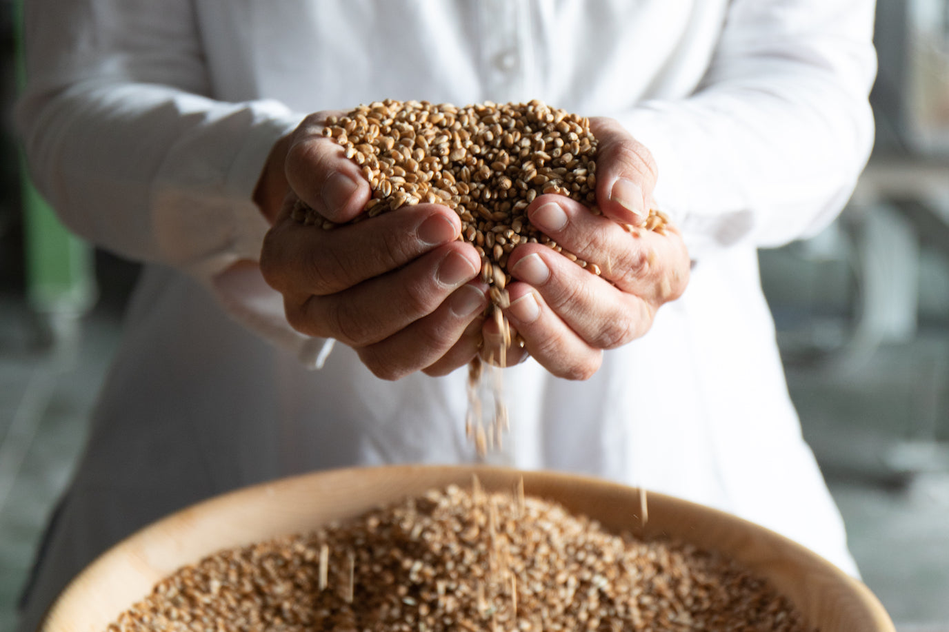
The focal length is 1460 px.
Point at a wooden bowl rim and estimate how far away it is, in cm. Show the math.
Pixel: (490, 477)
Opposite edges: (58, 597), (862, 584)
Size in pixels = sqrt((862 - 58)**2 + (597 - 584)**2) = 804 px
Actual size ~ 32.0 cm
Depth = focal length * actual size / size in pixels = 1460 * 32.0 / 804 = 58.1 cm
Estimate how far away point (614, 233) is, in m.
0.503
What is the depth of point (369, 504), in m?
0.615
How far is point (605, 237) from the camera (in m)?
0.501
